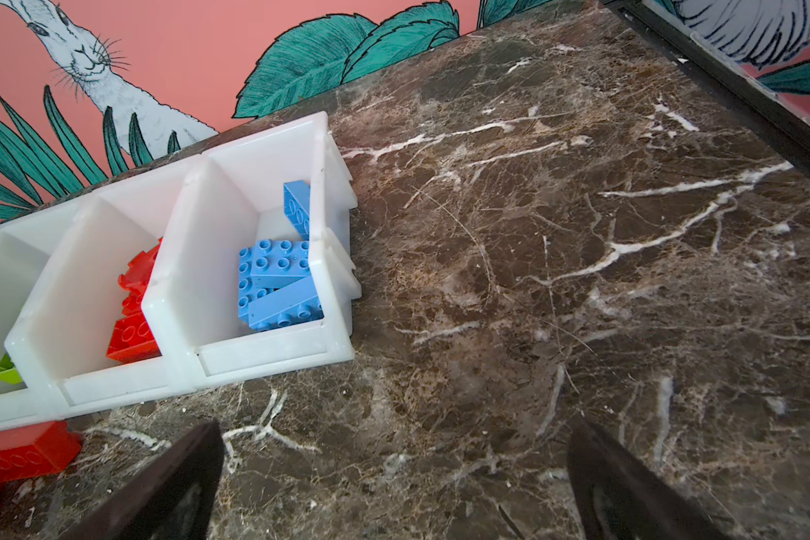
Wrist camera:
Question: A horizontal scan of the image sees the blue brick @ [294, 190] before the lime green lego @ [6, 377]. At which edge, right or left, does the scan finish?
[A] right
[B] left
Answer: [B]

Question: Which way should the lime green lego @ [6, 377] slide to reach the nearer side edge of the photo, left or right?
[A] left
[B] right
Answer: [A]

